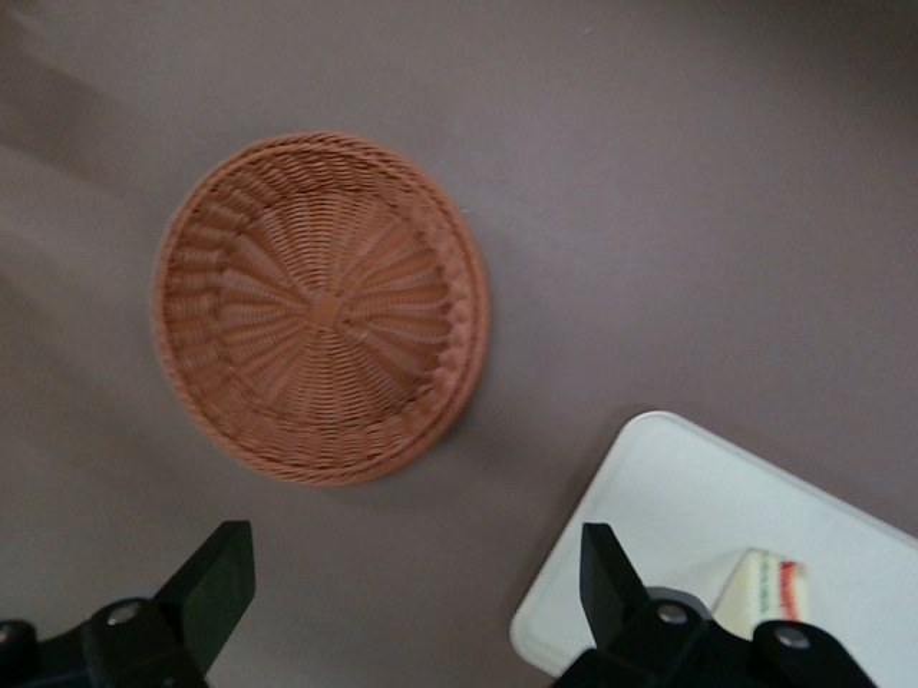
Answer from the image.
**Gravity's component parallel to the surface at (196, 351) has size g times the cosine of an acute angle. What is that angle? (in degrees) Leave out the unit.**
38

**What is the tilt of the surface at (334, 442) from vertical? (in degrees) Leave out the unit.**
38

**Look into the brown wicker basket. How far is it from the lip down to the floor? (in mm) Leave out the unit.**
46

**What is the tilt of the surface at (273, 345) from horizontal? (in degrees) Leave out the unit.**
1

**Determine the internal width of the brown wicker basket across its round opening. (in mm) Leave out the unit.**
275

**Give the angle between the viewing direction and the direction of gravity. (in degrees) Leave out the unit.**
8

